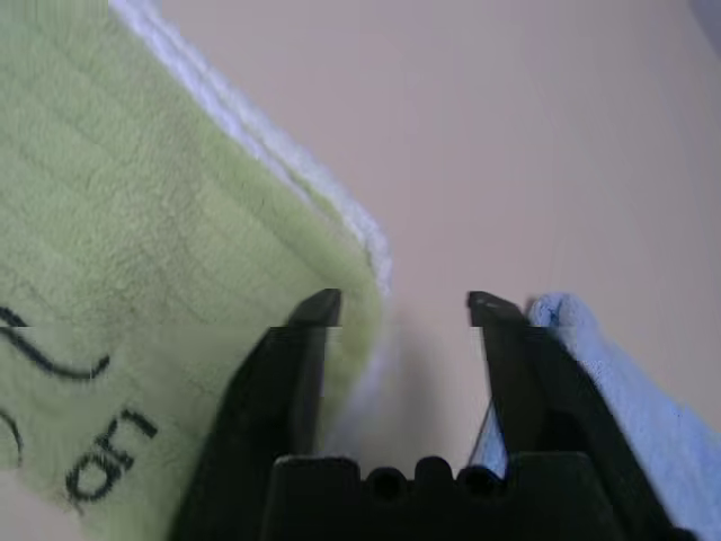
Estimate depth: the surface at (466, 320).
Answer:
0.20 m
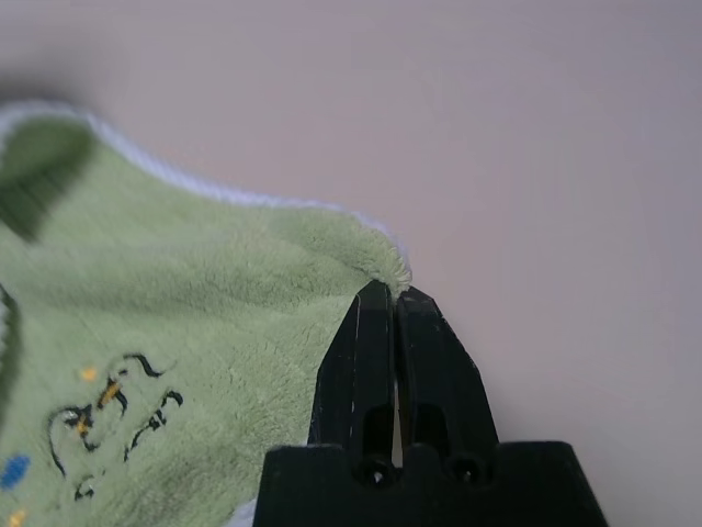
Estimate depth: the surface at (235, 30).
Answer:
0.34 m
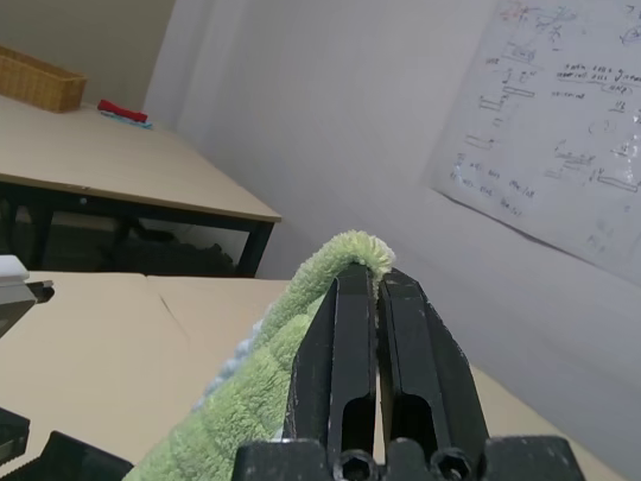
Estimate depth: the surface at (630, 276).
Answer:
1.01 m
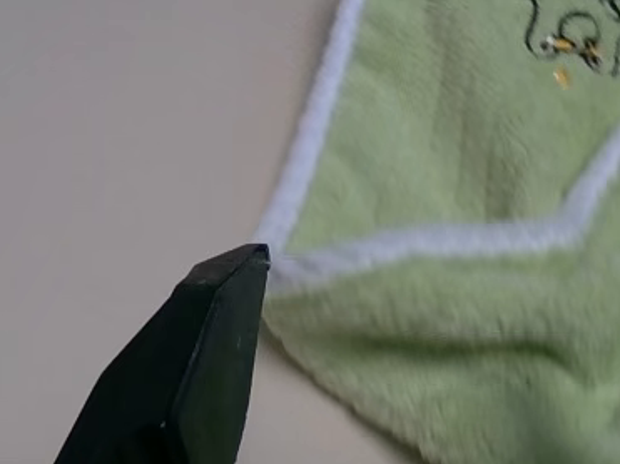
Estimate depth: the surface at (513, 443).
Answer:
0.16 m
